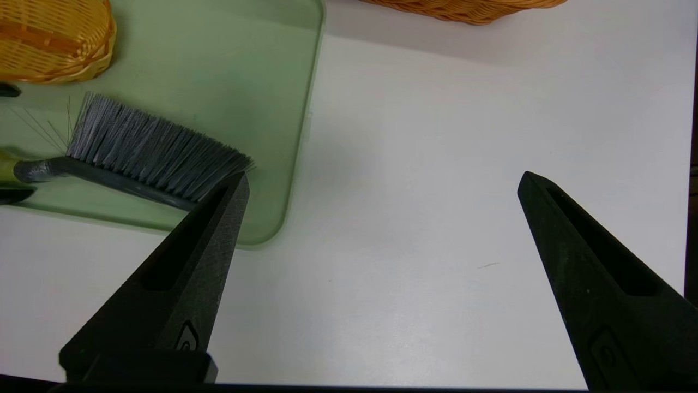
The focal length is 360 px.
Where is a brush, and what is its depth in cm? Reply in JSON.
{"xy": [134, 153], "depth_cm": 29.1}
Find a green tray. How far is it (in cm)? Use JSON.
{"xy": [211, 69], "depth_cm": 35.1}
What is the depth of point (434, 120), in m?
0.360
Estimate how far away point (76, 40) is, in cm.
30.8
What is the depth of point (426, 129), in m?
0.358
